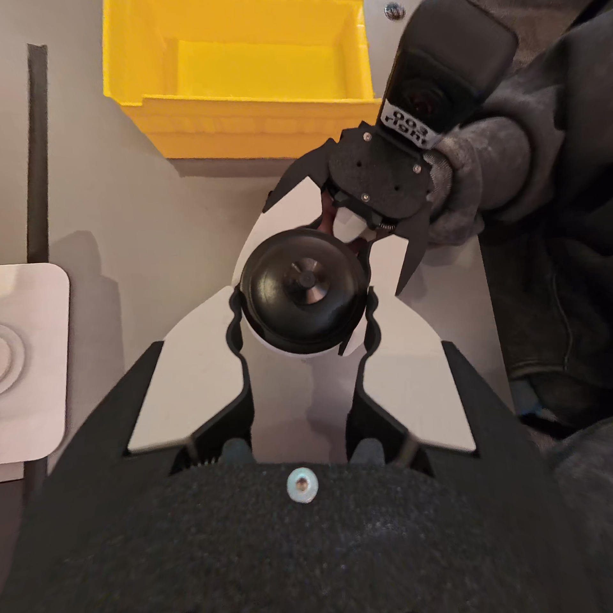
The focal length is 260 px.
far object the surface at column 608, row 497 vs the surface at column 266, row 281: the surface at column 608, row 497
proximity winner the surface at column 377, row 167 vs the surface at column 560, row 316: the surface at column 377, row 167
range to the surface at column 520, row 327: 396mm
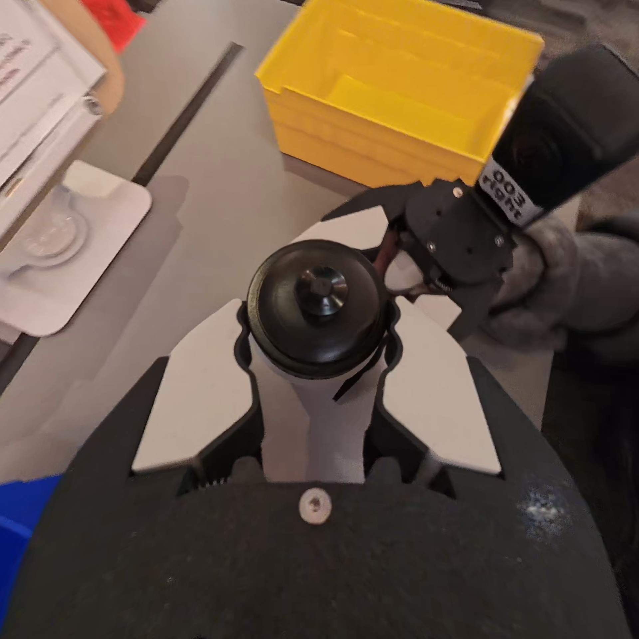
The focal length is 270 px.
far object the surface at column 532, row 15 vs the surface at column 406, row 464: the surface at column 532, row 15
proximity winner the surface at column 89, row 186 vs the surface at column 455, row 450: the surface at column 455, row 450
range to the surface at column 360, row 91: 427mm
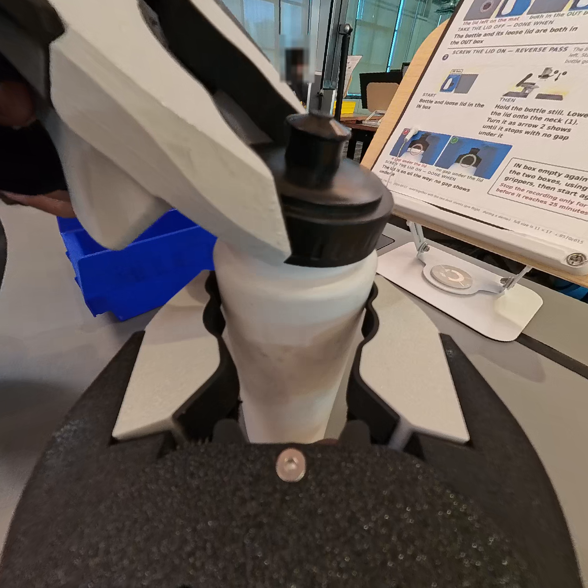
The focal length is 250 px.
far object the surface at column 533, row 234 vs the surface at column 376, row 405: the surface at column 533, row 234
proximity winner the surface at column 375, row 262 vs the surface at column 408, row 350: the surface at column 408, row 350
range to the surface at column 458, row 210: 282mm
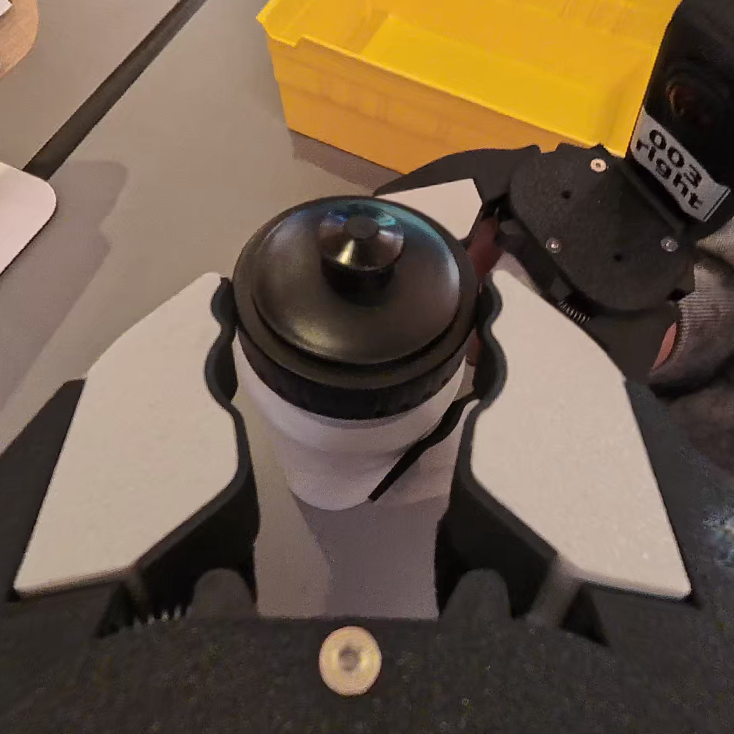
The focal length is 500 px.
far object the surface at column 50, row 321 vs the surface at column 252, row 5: the surface at column 252, row 5
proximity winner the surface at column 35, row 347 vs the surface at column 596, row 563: the surface at column 596, row 563
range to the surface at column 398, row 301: 120mm
